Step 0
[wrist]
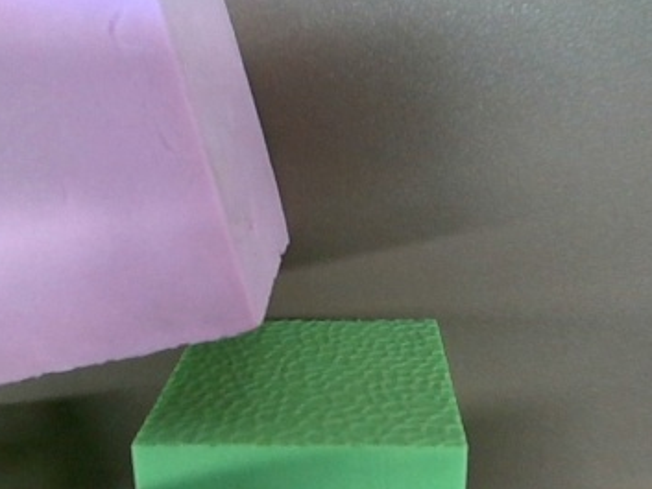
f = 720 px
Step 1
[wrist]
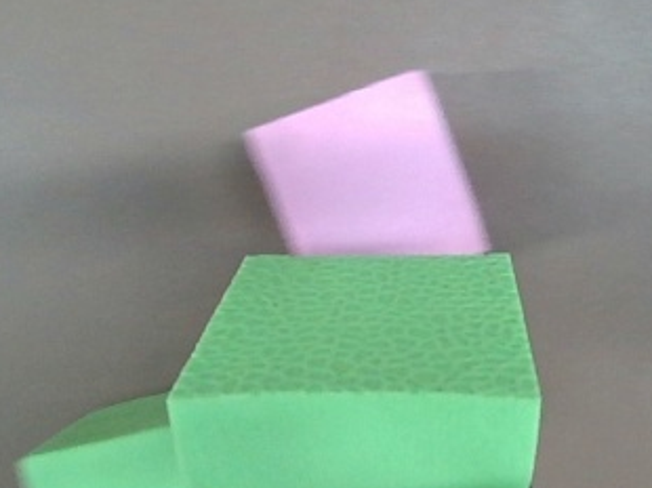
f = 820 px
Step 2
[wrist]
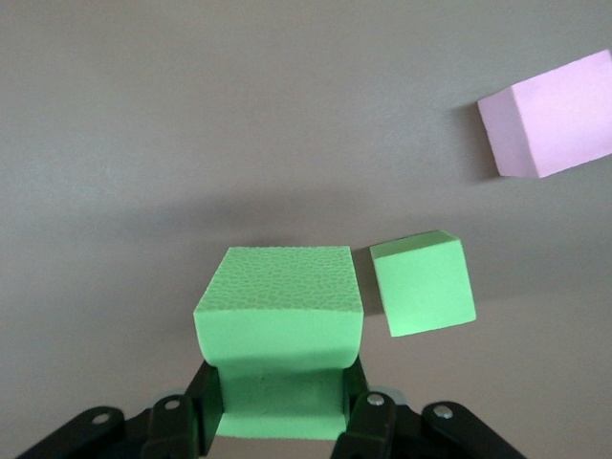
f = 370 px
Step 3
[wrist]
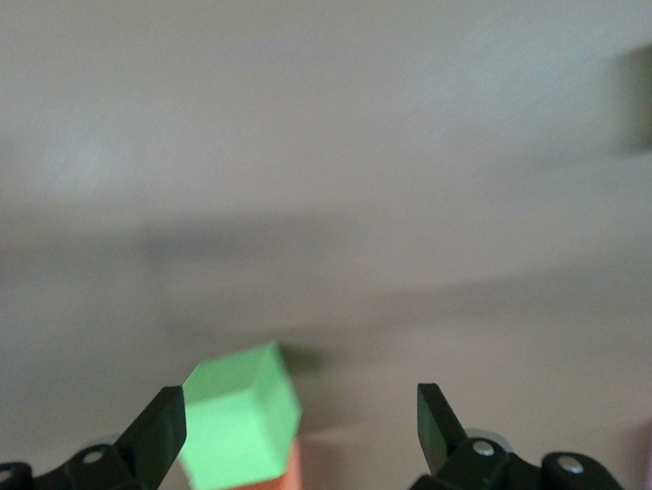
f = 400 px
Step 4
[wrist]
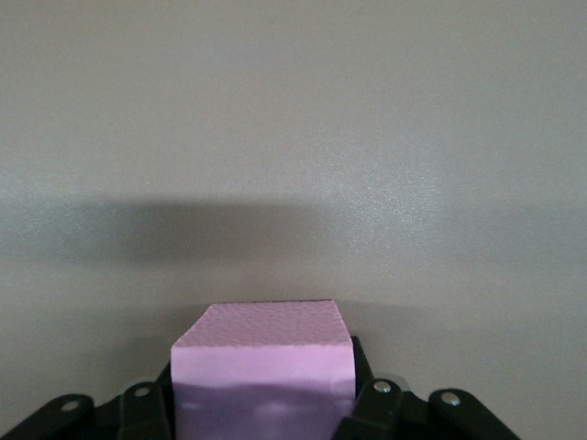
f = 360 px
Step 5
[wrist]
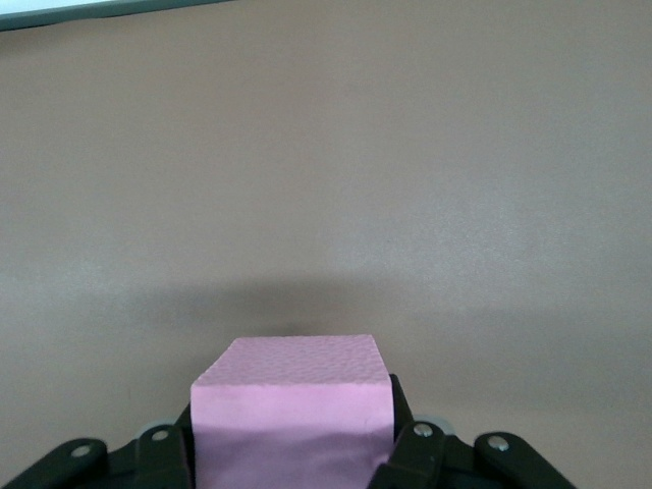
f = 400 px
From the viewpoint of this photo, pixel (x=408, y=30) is 0.31 meters away.
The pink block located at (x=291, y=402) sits 0.12 meters from the camera.
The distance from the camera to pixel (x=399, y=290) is 0.29 meters.
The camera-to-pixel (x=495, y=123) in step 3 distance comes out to 0.24 meters.
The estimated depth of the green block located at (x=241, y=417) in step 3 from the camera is 0.22 meters.
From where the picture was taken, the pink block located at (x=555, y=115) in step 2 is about 0.23 meters away.
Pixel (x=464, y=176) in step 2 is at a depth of 0.30 meters.
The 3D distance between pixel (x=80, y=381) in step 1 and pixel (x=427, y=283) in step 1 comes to 0.22 meters.
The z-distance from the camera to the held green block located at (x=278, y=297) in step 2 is 0.14 meters.
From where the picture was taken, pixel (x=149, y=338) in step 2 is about 0.35 meters away.
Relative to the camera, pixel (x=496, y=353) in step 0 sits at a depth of 0.18 meters.
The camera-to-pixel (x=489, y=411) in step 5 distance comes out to 0.28 meters.
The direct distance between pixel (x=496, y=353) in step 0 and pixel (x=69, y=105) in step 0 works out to 0.12 meters.
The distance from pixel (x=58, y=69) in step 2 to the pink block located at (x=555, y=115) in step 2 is 0.38 meters.
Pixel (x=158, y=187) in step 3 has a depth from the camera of 0.26 meters.
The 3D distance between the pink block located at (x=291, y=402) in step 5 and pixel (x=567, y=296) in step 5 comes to 0.24 meters.
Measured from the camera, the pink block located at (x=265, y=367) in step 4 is 0.11 meters away.
